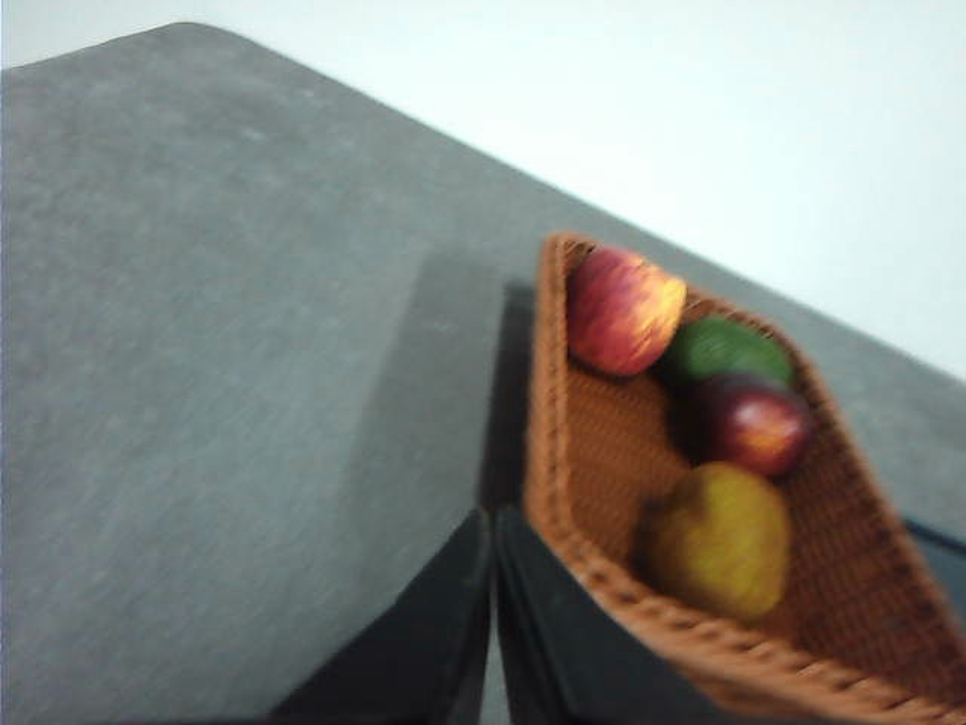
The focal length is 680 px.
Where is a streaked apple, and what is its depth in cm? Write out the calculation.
Location: (622, 310)
Edge pixels: (589, 365), (646, 261)
Size in pixels = √((646 − 589)² + (365 − 261)²) = 119 px
True size ≈ 6.9 cm
Distance = focal length × true size / size in pixels = 680 × 6.9 / 119 = 39.4 cm
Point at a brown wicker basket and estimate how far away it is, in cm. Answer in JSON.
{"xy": [604, 455], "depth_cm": 36.0}
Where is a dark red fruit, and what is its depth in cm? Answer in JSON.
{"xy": [755, 428], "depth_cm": 35.9}
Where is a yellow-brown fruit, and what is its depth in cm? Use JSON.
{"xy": [723, 538], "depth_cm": 27.3}
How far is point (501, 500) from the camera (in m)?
0.313
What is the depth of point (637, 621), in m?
0.211
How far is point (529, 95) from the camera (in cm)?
67.9
